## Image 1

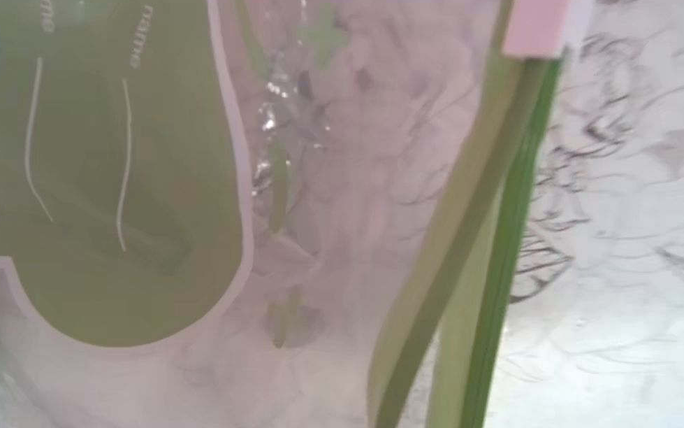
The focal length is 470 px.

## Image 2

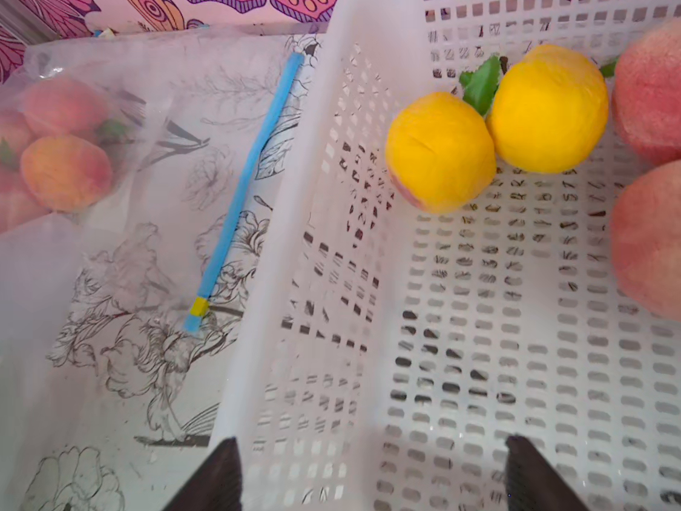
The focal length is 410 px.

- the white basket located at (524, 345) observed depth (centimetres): 24.3
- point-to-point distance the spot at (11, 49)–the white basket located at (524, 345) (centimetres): 77.8
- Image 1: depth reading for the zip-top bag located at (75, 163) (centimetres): 17.6
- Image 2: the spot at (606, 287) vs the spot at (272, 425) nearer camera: spot at (272, 425)
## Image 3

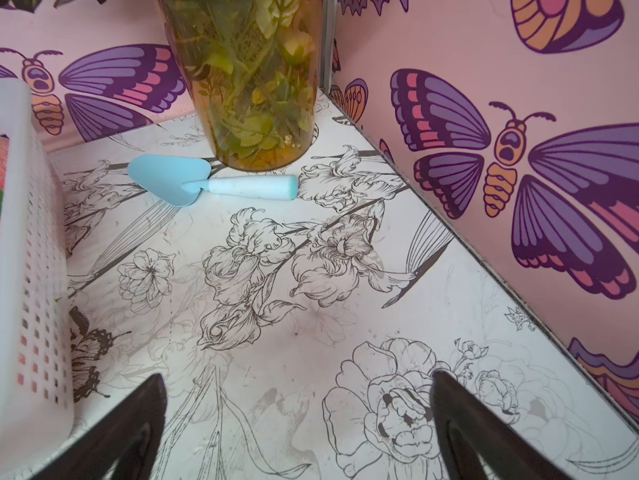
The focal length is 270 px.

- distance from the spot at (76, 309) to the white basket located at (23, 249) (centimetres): 10.4
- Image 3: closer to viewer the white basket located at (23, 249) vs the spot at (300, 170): white basket located at (23, 249)
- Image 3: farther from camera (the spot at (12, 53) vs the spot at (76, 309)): spot at (12, 53)
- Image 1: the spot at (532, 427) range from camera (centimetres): 15.1
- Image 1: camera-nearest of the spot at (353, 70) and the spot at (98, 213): spot at (353, 70)
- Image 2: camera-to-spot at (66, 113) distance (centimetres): 41.4
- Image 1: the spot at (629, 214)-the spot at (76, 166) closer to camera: spot at (629, 214)
